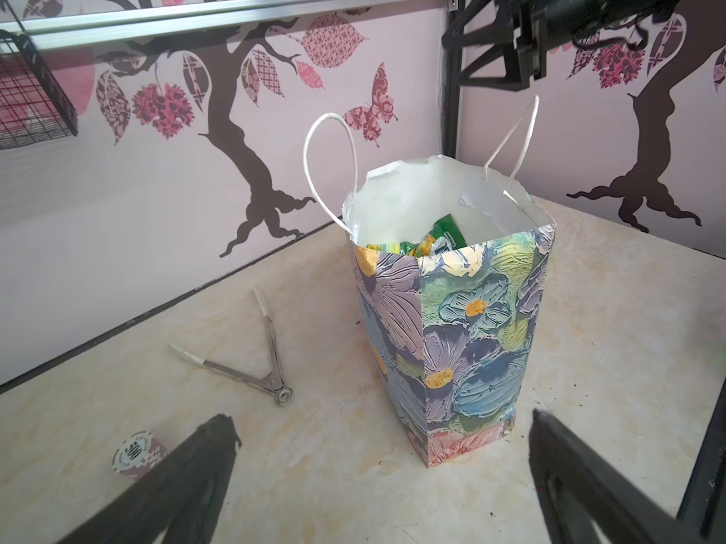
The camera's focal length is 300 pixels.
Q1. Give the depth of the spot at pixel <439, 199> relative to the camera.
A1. About 0.403 m

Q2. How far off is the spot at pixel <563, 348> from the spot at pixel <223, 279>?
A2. About 0.635 m

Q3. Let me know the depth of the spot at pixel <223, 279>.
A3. About 0.660 m

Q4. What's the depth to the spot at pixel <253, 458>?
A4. About 0.392 m

